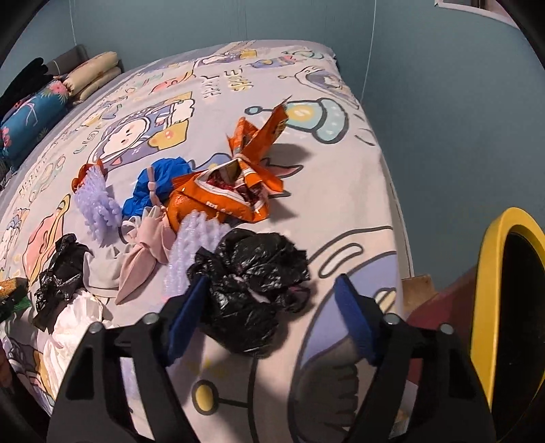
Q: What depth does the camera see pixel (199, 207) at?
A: 16.9 cm.
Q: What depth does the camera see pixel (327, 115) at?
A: 30.0 cm.
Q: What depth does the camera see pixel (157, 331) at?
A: 6.4 cm.
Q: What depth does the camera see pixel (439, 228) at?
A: 48.1 cm.
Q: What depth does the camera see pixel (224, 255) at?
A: 12.0 cm.
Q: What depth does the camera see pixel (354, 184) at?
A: 20.9 cm.
